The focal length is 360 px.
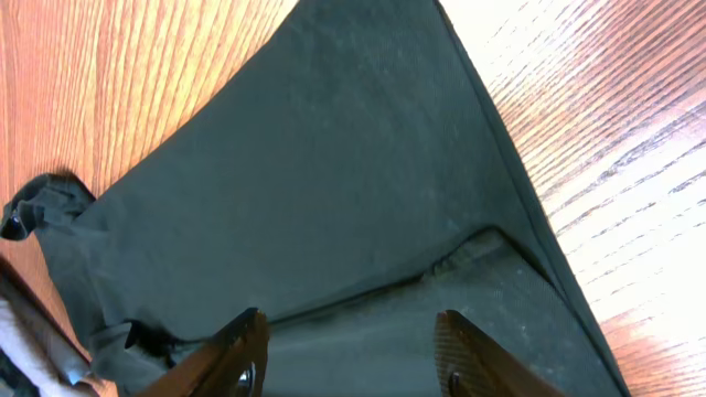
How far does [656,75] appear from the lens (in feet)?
0.46

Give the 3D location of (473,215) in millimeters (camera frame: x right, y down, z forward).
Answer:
(69, 10, 198)

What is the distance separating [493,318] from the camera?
22.0cm

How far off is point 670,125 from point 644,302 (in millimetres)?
91

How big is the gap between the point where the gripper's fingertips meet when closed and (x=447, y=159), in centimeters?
12.2

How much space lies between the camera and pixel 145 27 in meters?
0.24

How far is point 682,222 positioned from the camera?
0.16 m

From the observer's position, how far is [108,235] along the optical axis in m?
0.38

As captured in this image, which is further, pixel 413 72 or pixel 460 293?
pixel 460 293

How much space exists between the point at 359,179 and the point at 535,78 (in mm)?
107

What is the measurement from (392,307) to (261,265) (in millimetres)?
112

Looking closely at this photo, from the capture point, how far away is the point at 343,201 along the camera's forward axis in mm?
231

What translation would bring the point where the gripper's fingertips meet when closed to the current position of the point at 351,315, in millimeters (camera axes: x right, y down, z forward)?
(1, 56, 178)

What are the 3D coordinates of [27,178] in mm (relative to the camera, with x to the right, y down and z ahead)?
(-370, -22, 406)

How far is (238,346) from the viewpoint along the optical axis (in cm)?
7.4

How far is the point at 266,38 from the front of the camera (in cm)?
20.6

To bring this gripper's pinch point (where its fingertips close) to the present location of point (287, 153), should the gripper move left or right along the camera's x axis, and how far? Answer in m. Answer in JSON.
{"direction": "left", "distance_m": 0.041}

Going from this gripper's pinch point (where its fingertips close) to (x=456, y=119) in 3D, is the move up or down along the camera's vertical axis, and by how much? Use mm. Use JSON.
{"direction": "up", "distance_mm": 74}

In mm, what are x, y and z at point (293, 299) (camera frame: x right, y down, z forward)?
(-46, 84, 294)

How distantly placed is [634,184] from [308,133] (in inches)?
6.65

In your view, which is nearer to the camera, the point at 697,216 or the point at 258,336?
the point at 258,336

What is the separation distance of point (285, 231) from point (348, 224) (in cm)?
5.5

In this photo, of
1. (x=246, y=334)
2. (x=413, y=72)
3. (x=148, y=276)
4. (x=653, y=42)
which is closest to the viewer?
(x=246, y=334)

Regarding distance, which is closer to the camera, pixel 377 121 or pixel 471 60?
pixel 471 60

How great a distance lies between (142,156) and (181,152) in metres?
0.05

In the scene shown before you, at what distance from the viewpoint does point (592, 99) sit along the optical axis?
0.501 feet

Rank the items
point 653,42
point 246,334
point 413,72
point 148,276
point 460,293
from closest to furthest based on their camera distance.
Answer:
point 246,334 → point 653,42 → point 413,72 → point 460,293 → point 148,276
